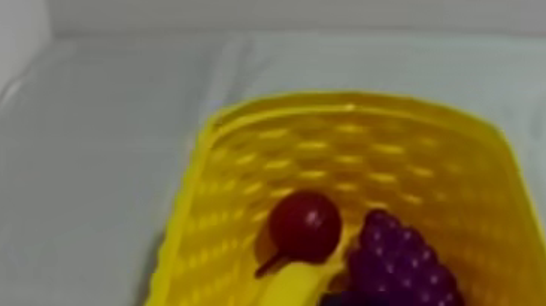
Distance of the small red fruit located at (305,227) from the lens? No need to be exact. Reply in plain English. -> About 37cm from the camera.
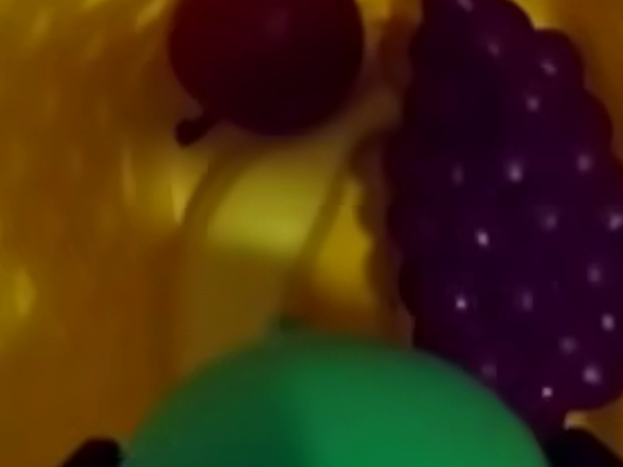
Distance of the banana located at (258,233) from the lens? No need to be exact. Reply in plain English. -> About 24cm from the camera.
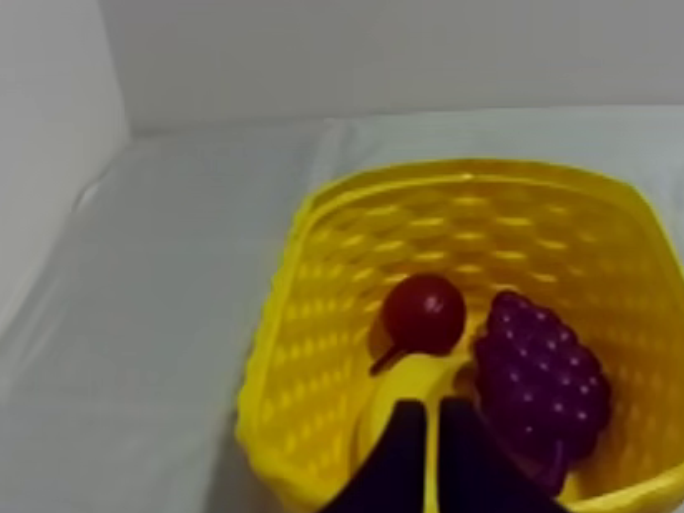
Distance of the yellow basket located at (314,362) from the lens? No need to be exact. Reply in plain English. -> About 31cm from the camera.
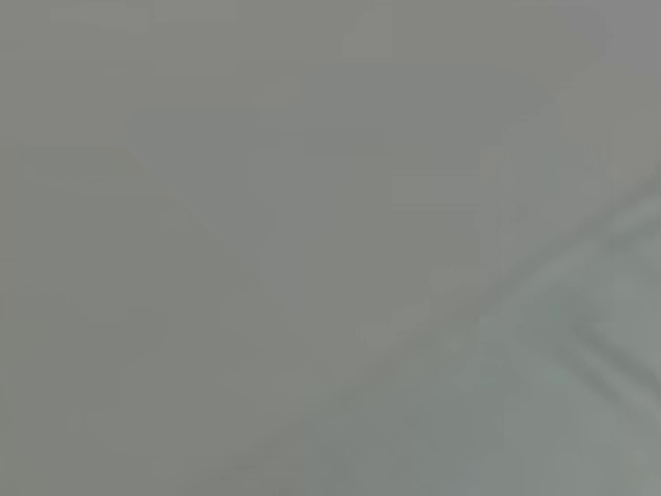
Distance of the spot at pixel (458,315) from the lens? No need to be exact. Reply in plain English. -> About 82cm from the camera.
